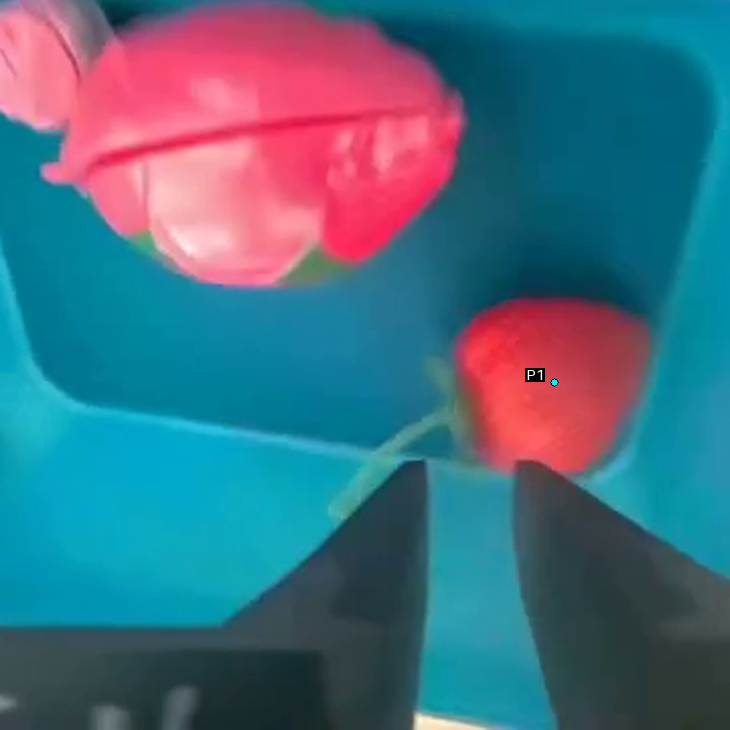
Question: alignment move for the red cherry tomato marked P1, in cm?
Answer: right by 1.8, up by 0.6

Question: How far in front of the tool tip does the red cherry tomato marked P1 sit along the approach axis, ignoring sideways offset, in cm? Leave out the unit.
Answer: 3.0

